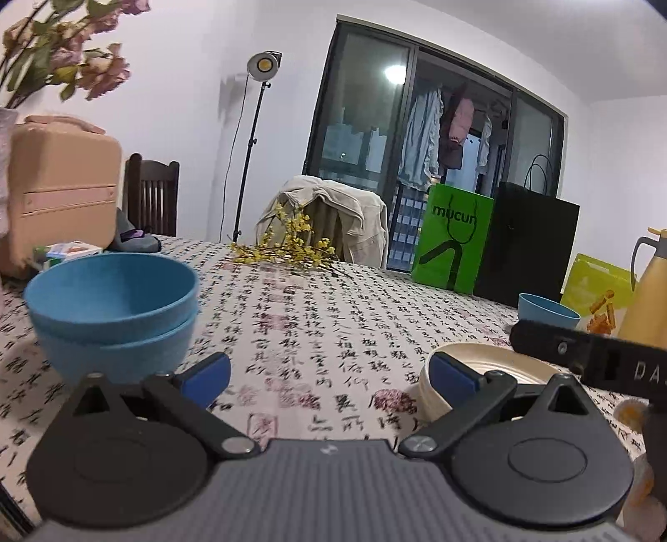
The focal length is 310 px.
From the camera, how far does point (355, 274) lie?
2.573 feet

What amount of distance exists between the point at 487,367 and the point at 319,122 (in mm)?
2153

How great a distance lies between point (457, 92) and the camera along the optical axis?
262.4cm

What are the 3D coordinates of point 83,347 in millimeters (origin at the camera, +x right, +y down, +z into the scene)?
(-146, 41, 137)

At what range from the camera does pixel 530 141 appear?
2.339 metres

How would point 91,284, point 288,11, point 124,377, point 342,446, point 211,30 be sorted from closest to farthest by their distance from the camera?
point 342,446, point 124,377, point 91,284, point 211,30, point 288,11

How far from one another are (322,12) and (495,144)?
7.520 ft

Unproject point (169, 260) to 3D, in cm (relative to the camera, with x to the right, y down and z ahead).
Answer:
(-15.5, -1.5, 27.0)

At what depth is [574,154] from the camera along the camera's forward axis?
89.55 inches

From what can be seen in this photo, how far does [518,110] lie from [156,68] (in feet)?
9.517

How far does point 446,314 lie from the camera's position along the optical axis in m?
0.603

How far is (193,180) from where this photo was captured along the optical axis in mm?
1566

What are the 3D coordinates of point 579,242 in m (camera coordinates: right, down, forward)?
(2.600, -0.361, 2.489)

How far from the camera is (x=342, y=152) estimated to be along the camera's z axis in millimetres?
2241

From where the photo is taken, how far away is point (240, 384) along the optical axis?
0.266 m

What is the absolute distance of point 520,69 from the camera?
79.67 inches

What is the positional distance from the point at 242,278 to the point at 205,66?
4.374 ft

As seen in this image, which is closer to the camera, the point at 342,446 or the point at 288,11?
the point at 342,446

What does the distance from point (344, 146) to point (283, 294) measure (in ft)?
6.517

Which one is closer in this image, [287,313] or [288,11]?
[287,313]

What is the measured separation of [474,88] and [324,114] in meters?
1.730

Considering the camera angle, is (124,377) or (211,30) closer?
(124,377)

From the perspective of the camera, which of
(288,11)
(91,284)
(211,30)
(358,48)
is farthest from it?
(358,48)
